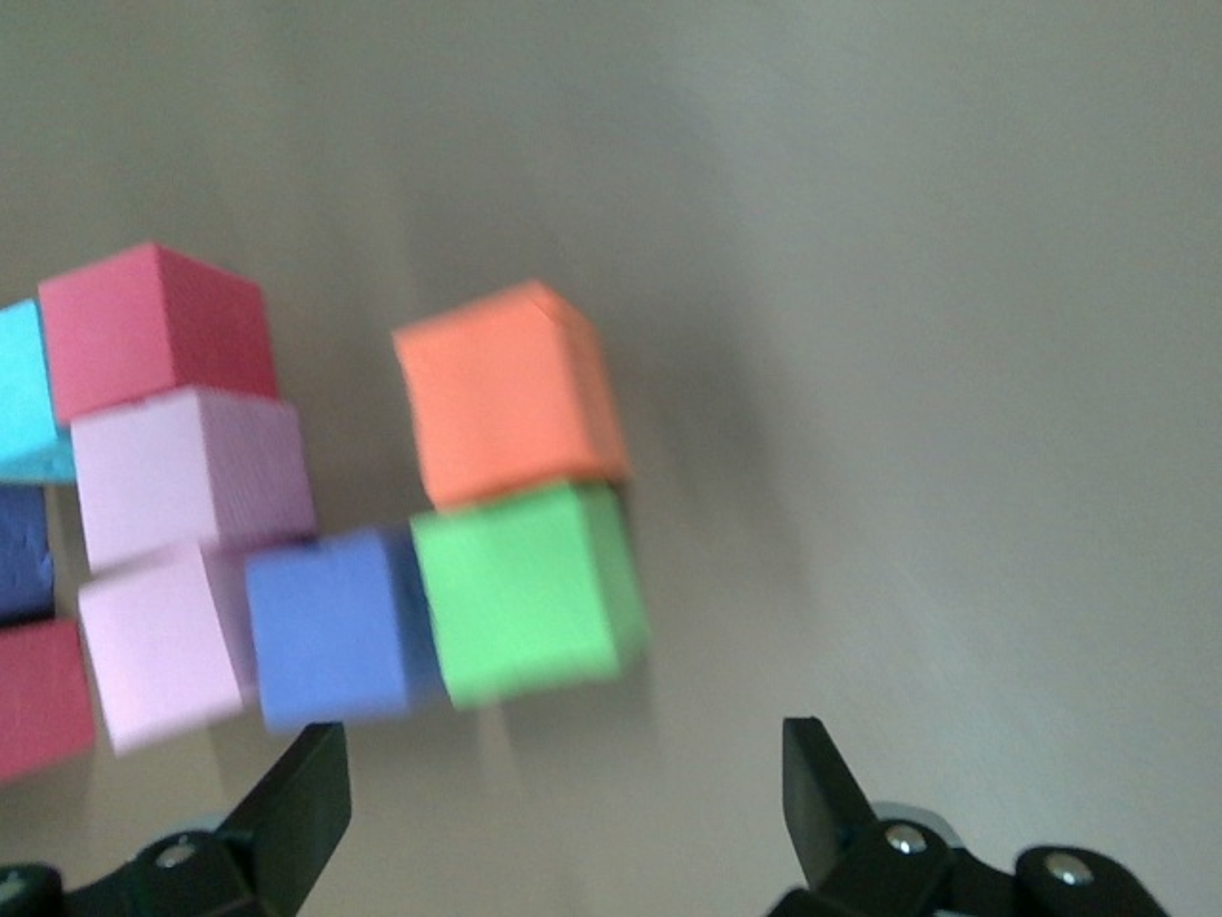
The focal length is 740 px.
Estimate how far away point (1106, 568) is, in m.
0.259
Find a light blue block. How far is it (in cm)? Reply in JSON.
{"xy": [35, 447], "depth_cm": 29.5}
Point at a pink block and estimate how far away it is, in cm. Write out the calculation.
Position in the image: (188, 467)
Endpoints: (177, 390), (202, 545)
Apparent size = √((202 − 177)² + (545 − 390)²) = 157 px
Real size ≈ 5.9 cm
Distance from the camera = focal length × real size ÷ apparent size = 740 × 5.9 ÷ 157 = 27.8 cm
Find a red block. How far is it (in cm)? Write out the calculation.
Position in the image: (44, 692)
Endpoints: (47, 623), (47, 765)
Apparent size = 765 − 623 = 142 px
Real size ≈ 6.3 cm
Distance from the camera = focal length × real size ÷ apparent size = 740 × 6.3 ÷ 142 = 32.8 cm
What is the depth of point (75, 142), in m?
0.380
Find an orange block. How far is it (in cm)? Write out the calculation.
Position in the image: (506, 371)
Endpoints: (490, 297), (528, 486)
Apparent size = √((528 − 490)² + (486 − 297)²) = 193 px
Real size ≈ 6.5 cm
Distance from the camera = focal length × real size ÷ apparent size = 740 × 6.5 ÷ 193 = 24.9 cm
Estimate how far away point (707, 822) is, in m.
0.285
